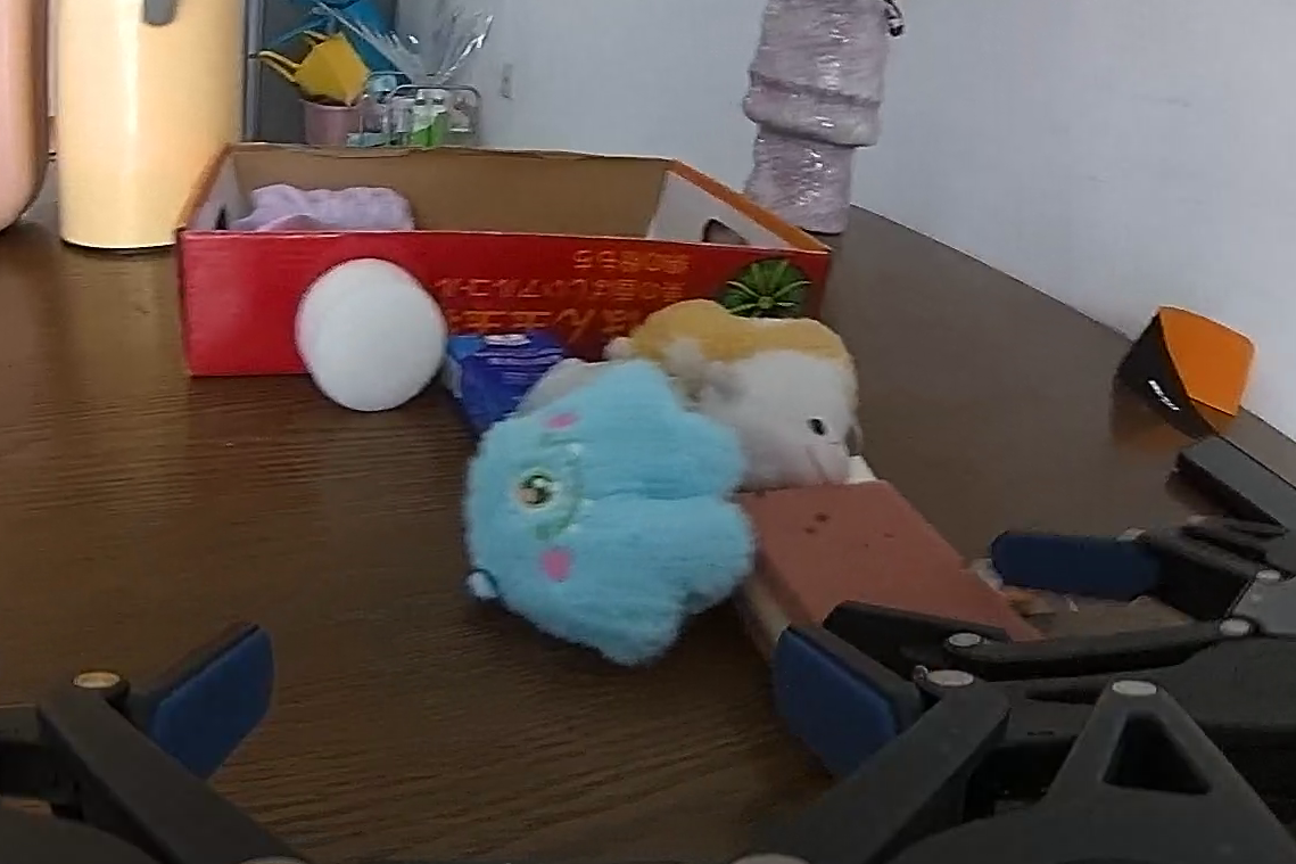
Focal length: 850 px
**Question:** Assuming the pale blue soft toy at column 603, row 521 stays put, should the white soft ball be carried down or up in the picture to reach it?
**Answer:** Down.

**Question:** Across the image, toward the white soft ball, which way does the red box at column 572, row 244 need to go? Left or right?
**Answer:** Left.

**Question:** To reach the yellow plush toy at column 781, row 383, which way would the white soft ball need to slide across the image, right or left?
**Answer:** Right.

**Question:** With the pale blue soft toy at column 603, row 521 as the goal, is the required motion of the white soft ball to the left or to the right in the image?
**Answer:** Right.

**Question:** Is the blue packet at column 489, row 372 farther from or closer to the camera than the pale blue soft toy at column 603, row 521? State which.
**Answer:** Farther.

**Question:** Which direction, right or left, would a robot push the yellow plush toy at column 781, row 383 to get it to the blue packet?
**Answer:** Left.

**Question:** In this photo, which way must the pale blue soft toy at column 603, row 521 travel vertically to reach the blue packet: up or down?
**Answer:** Up.

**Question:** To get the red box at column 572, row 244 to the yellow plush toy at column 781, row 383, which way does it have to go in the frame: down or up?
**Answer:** Down.

